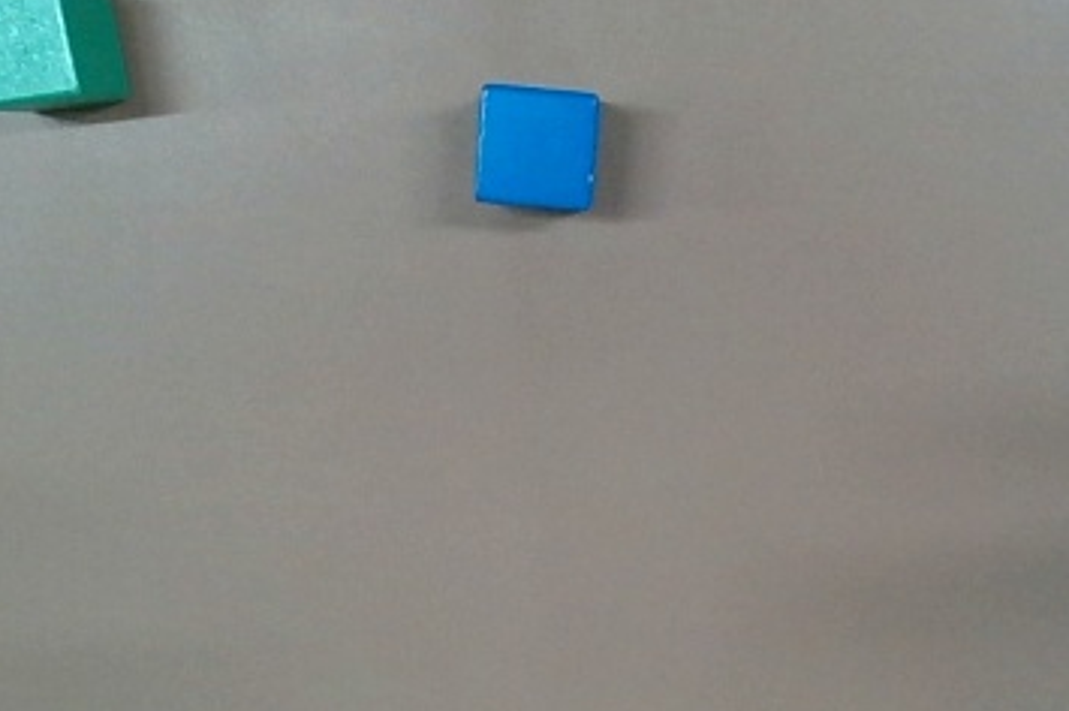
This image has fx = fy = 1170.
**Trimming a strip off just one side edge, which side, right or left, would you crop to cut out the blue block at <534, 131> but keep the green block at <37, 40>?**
Right

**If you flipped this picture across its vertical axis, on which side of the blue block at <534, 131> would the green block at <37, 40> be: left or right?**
Right

